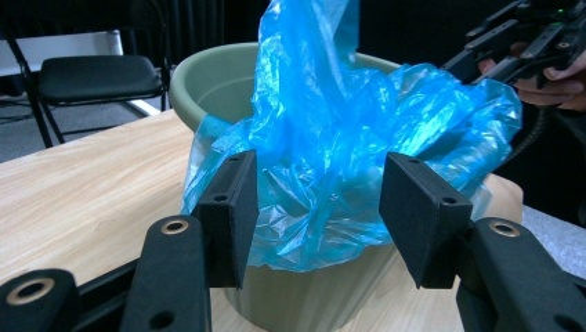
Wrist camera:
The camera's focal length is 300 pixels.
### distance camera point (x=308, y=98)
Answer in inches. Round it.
6in

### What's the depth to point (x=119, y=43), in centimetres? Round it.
165cm

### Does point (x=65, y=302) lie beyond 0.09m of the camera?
nope

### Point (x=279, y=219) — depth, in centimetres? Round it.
13cm

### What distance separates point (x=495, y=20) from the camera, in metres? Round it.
0.28m

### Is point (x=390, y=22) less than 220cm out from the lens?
yep

